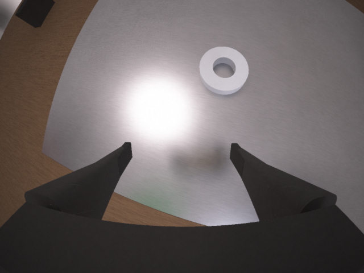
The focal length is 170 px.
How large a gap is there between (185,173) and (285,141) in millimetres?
153

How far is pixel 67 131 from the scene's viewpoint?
272mm

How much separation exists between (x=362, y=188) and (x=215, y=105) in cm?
33.4

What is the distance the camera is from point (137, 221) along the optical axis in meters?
1.209

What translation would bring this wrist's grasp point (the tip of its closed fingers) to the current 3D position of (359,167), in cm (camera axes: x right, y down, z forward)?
(32.7, 4.4, 4.1)

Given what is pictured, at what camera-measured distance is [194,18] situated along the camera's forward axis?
0.812 feet

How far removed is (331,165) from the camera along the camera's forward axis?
20.8cm

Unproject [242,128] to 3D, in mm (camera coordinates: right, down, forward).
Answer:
(83, -11, 232)

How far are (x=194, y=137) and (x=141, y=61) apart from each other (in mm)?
146

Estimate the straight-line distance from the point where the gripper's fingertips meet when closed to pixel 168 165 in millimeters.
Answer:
95

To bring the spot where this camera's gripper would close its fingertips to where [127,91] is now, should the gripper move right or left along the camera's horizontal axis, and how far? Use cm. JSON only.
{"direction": "left", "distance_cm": 8.5}

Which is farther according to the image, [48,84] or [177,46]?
[48,84]

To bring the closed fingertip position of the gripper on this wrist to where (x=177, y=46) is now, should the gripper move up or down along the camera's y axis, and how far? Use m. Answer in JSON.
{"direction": "up", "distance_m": 0.154}

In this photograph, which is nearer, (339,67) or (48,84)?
(339,67)

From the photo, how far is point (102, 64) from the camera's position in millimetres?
267

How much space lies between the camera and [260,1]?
232 mm

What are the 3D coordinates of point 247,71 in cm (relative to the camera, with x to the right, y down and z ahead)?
(9.0, -8.9, 21.5)

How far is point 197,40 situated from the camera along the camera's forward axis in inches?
9.64

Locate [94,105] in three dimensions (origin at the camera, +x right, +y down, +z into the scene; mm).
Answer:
(-148, -53, 265)

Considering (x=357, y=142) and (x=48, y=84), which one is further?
(x=48, y=84)

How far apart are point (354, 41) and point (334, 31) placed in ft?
0.205

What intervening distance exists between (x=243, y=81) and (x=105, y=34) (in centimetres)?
26.4

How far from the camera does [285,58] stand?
8.85 inches

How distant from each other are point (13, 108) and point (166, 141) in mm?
2538

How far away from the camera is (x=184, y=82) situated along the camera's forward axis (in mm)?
245
